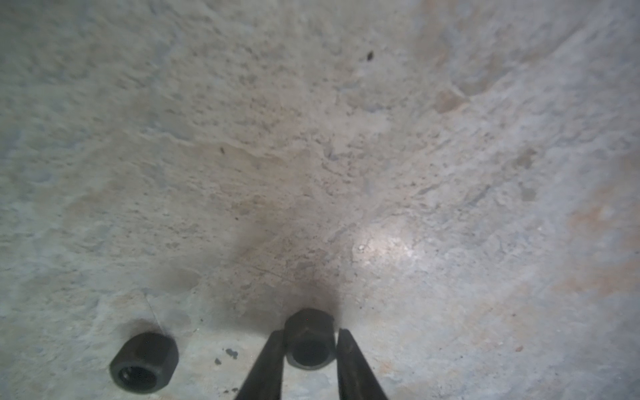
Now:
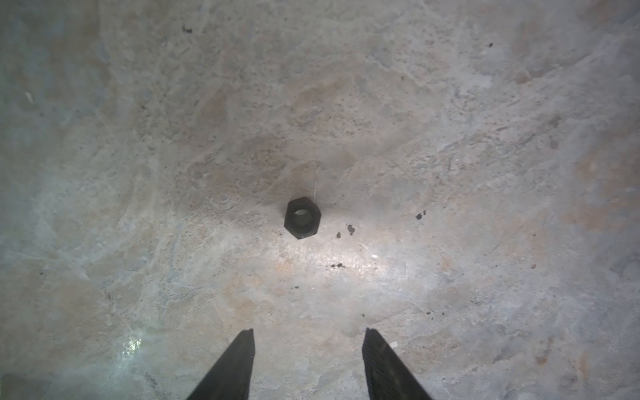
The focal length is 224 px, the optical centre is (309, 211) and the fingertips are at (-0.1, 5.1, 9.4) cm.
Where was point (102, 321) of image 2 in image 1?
out of view
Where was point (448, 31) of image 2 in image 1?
[276, 51]
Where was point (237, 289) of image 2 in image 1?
out of view
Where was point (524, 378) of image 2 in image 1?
out of view
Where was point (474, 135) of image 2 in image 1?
[380, 208]
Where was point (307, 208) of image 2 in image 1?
[143, 354]
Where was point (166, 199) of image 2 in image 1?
out of view
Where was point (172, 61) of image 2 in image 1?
out of view
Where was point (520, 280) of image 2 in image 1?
[501, 366]
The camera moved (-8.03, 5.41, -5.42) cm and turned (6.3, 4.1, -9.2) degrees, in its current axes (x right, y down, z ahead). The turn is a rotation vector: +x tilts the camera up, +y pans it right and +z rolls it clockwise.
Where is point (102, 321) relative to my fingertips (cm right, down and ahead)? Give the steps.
Match in image 1: out of view, so can't triangulate
Depth by eye ≈ 15.9 cm
Right of the camera ≈ -14.7 cm
Down from the camera ≈ 7.3 cm
From the fingertips = (right, down, depth) − fingertips = (-14.7, 7.3, 15.9) − (-0.1, 5.1, 9.4) = (-14.6, 2.2, 6.5) cm
If I closed now, would that point be between the fingertips? no
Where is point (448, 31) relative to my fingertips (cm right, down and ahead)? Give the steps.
Match in image 1: (276, 51)
Lens distortion: small
Without the rotation = (276, 51) rotated by (-6.3, -4.1, 9.2) degrees = (285, 80)
Shift in x = 285 − 448 = -163 px
Pixels from centre = 285 − 309 = -24 px
Depth = (focal length × move right − pixels from centre × move ahead) / shift = (224 × (-8.03) − (-24) × (-5.42)) / (-163) = (-1798.72 − 130.08) / (-163) = -1928.8 / (-163) = 11.8 cm
Right of the camera ≈ 7.3 cm
Down from the camera ≈ -8.9 cm
From the fingertips = (right, down, depth) − fingertips = (7.3, -8.9, 11.8) − (-0.1, 5.1, 9.4) = (7.4, -14.0, 2.4) cm
If I closed now, would that point be between the fingertips? no
